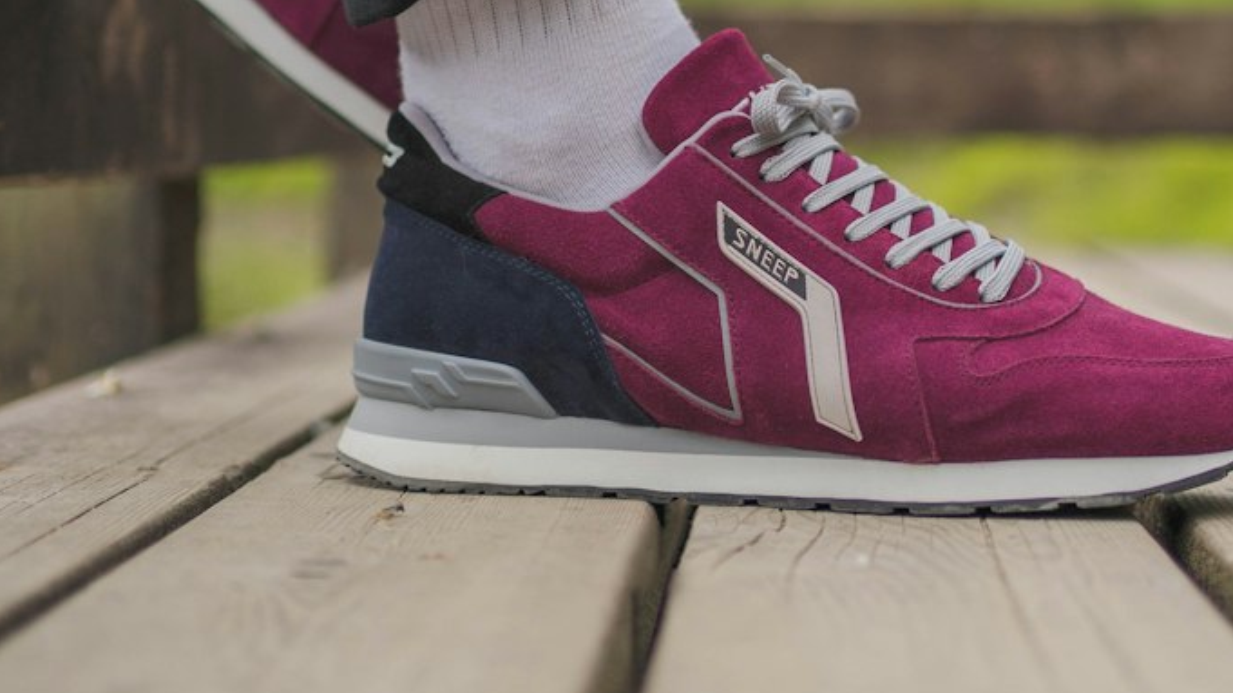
From the viewpoint of this photo, the maroon suede sneaker seen at <770, 333> is 37.5 inches away.
A string stretched from the white crew sock seen at <547, 73> to the maroon suede sneaker seen at <770, 333> would measure 4.3 inches.
The point at <430, 174> and the black outsole seen at <846, 507> are 6.7 inches apart.
From where the picture was taken, the black outsole seen at <846, 507> is about 37.6 inches away.
